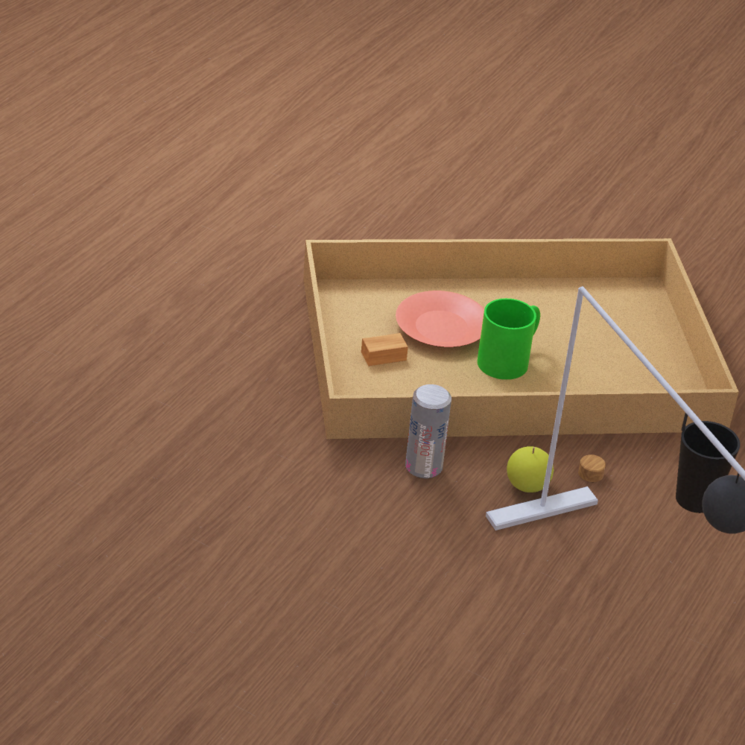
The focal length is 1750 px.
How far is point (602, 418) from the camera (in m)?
2.558
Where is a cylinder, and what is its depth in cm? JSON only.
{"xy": [591, 468], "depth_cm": 247.9}
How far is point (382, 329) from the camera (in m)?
2.734
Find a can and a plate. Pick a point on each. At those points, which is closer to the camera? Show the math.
Can: at (428, 430), depth ~ 241.1 cm
Plate: at (441, 318), depth ~ 276.2 cm
Comparison: 241.1 < 276.2
Answer: can
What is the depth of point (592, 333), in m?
2.767
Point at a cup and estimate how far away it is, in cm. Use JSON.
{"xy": [702, 463], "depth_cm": 201.2}
